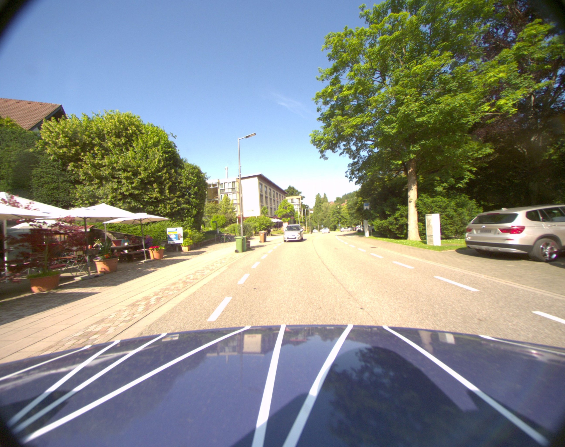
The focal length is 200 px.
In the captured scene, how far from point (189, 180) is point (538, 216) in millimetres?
18239

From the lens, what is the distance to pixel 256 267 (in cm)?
778

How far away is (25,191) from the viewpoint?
11.4m

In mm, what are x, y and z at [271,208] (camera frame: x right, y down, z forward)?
(-3671, -5285, 61379)

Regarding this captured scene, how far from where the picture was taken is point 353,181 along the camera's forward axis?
20.6m

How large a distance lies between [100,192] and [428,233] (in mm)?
19801

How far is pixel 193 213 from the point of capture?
15.8 meters

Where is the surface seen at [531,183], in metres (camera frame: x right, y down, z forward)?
(23.20, -3.98, 18.54)

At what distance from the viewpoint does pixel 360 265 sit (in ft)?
24.8

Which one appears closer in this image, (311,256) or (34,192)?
(311,256)

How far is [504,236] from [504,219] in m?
0.61

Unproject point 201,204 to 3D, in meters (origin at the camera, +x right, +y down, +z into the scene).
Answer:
(-6.89, -1.82, 16.72)

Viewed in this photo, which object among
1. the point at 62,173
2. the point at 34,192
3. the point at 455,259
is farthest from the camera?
the point at 62,173

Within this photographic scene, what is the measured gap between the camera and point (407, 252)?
32.5 feet

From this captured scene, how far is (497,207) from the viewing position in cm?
3590

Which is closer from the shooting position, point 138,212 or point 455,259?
point 455,259

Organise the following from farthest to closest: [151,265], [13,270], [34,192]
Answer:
[34,192], [151,265], [13,270]

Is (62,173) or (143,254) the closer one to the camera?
(143,254)

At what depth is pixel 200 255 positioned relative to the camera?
1183 cm

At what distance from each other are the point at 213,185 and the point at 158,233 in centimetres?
4816

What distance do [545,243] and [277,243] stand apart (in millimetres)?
14459

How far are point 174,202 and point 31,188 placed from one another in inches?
286

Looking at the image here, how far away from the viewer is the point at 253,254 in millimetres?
11366
